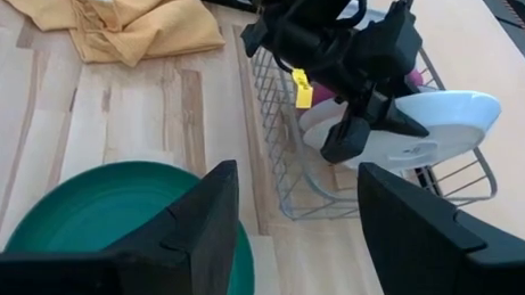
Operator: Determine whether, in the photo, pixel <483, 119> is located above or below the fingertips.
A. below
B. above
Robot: B
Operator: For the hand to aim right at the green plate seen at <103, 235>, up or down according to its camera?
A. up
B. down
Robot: B
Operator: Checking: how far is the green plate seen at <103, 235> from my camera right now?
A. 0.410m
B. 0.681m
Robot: A
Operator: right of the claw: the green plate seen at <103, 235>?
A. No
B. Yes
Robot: A
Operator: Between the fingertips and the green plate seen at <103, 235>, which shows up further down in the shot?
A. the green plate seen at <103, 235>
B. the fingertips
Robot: A
